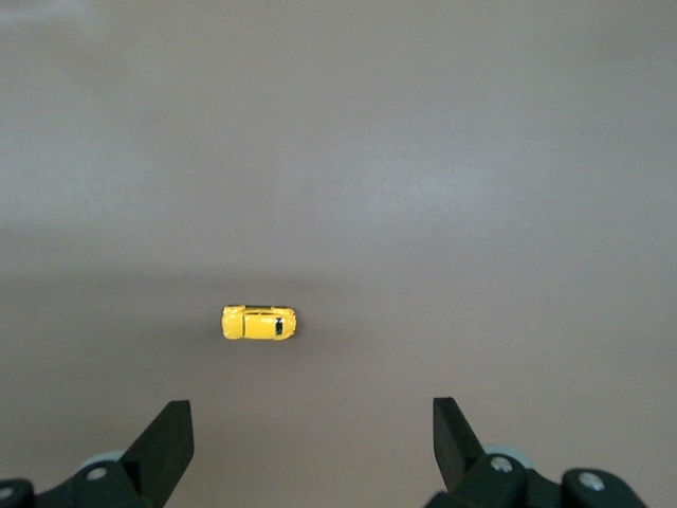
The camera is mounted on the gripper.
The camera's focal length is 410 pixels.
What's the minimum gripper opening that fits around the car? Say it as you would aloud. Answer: forty-four millimetres
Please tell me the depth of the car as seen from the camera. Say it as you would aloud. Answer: five hundred sixty-eight millimetres
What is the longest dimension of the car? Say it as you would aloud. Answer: one hundred five millimetres
